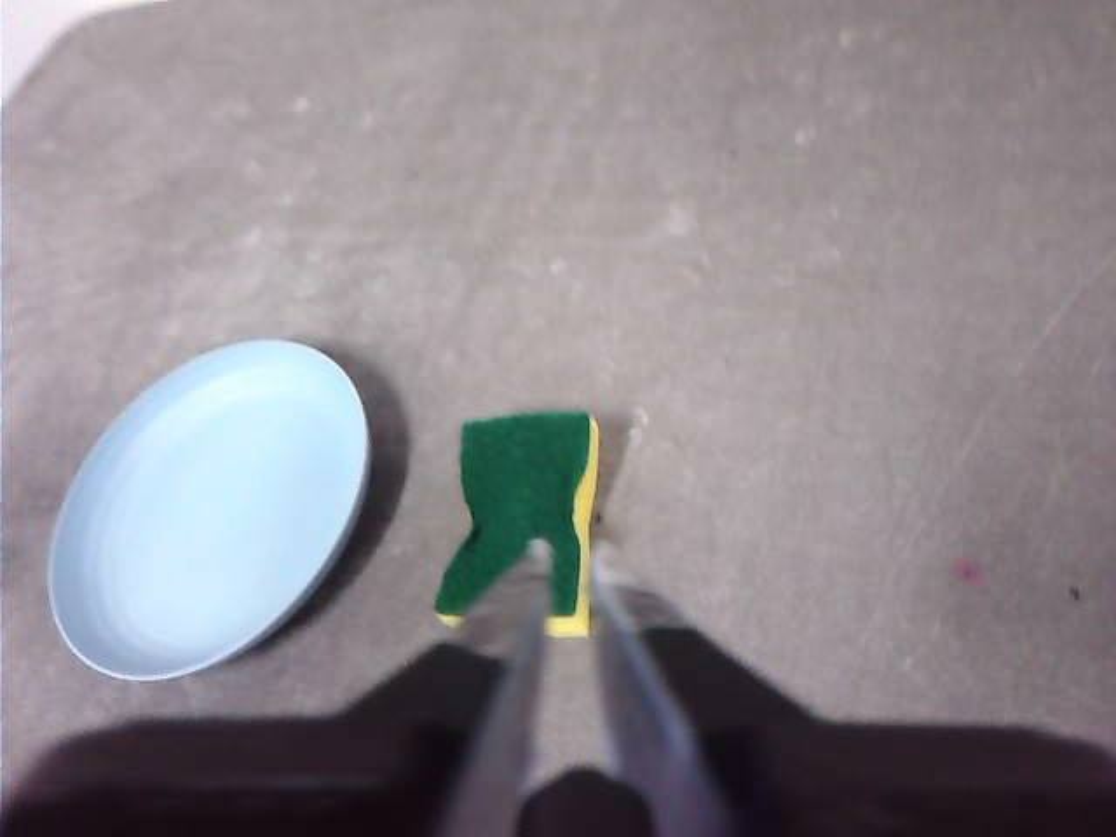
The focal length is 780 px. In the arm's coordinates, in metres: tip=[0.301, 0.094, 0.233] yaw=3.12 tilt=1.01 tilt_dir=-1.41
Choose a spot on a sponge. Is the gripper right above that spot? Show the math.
Sponge: at (515, 490)
Spot straight below the gripper: (725, 796)
Error right in the image ≈ -0.079 m
Error up in the image ≈ 0.125 m
Image right, in the arm's axes = (cos(yaw), sin(yaw)) = (cos(3.12), sin(3.12)) = (-1.000, 0.022)
Image up, in the arm's axes = (-sin(yaw), cos(yaw)) = (-0.022, -1.000)
Move = error right * image right + error up * image up = -0.079 * (-1.000, 0.022) + 0.125 * (-0.022, -1.000) = (0.076, -0.127) m
Goal = tip + move = (0.301, 0.094) + (0.076, -0.127) = (0.377, -0.033) m
Length of the move = sqrt(0.076^2 + (-0.127)^2) = 0.148 m
Lined up (within 0.02 m)? 0.148 >= 0.02, so no
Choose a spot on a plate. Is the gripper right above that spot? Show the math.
Plate: at (206, 506)
Spot straight below the gripper: (725, 796)
Error right in the image ≈ -0.282 m
Error up in the image ≈ 0.163 m
Image right, in the arm's axes = (cos(yaw), sin(yaw)) = (cos(3.12), sin(3.12)) = (-1.000, 0.022)
Image up, in the arm's axes = (-sin(yaw), cos(yaw)) = (-0.022, -1.000)
Move = error right * image right + error up * image up = -0.282 * (-1.000, 0.022) + 0.163 * (-0.022, -1.000) = (0.278, -0.169) m
Goal = tip + move = (0.301, 0.094) + (0.278, -0.169) = (0.579, -0.075) m
Length of the move = sqrt(0.278^2 + (-0.169)^2) = 0.325 m
Lined up (within 0.02 m)? 0.325 >= 0.02, so no
